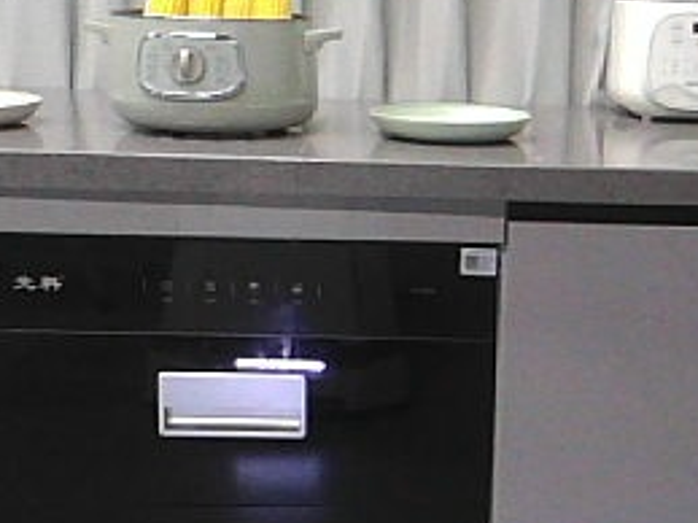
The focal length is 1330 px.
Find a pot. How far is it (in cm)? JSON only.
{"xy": [192, 76], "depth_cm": 148.6}
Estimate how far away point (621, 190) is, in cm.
143.5
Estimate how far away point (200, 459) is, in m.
1.511
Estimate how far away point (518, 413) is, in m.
1.507
